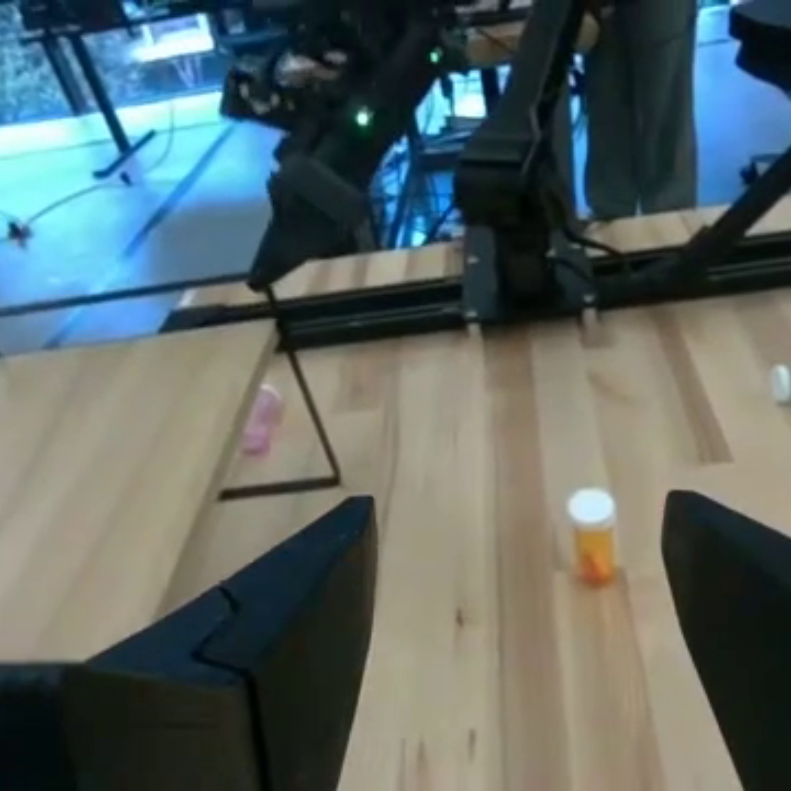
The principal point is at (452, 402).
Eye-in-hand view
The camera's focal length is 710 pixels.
### How far is the orange bottle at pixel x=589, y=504 from the fingertips along the camera's axes (x right, y down, z forward)? Express x, y, z in centimeters as the signed offset from the fingertips to it.
(6.8, 3.9, 29.8)

